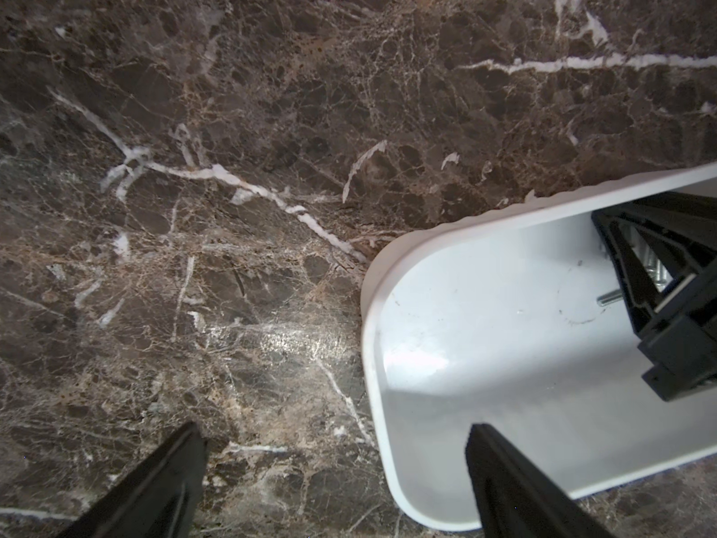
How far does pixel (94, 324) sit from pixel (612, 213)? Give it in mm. 325
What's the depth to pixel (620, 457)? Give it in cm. 19.6
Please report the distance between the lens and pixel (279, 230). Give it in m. 0.180
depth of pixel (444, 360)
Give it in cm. 22.2
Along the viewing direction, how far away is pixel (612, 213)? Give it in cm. 19.8
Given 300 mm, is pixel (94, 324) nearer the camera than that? yes
